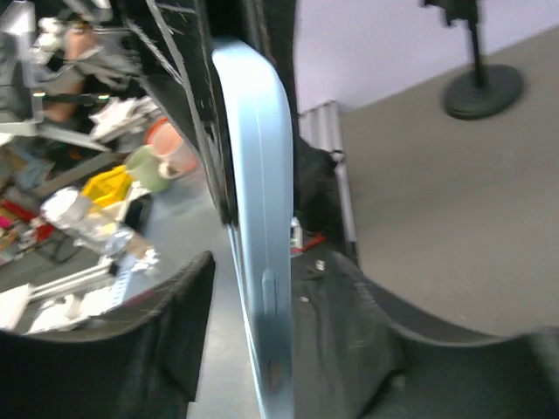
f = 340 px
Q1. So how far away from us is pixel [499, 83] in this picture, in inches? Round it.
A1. 20 in, roughly.

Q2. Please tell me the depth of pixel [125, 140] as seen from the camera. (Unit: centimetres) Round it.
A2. About 143 cm from the camera.

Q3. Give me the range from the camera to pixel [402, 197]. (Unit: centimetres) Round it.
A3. Around 49 cm.

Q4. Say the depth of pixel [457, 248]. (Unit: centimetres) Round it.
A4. 41 cm from the camera.

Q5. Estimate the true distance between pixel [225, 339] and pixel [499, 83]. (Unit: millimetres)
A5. About 549 mm, straight-line.

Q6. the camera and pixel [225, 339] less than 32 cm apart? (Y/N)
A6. N

